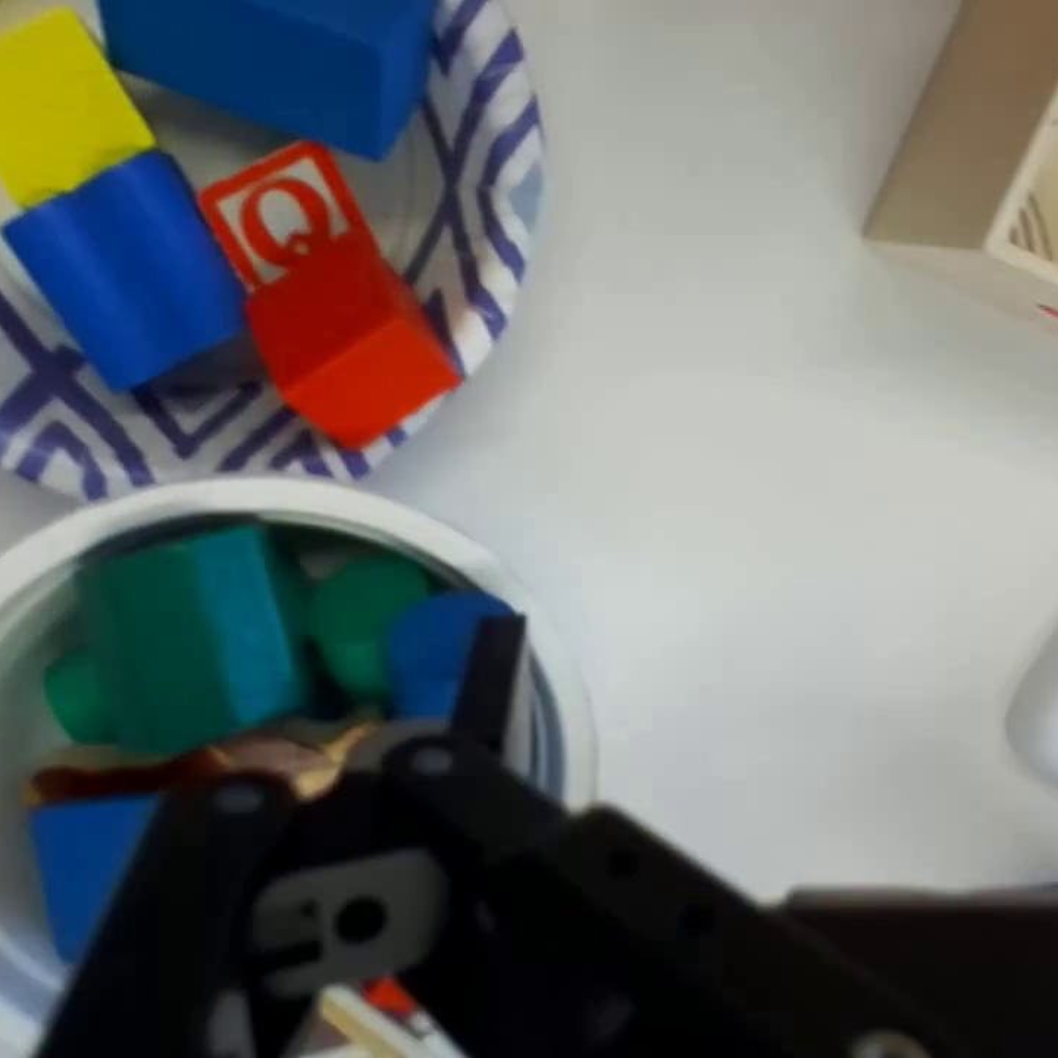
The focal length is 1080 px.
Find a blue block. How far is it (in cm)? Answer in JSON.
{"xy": [112, 244], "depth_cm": 22.1}
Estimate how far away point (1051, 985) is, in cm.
8.6
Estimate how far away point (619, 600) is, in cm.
31.5
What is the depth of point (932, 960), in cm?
8.8
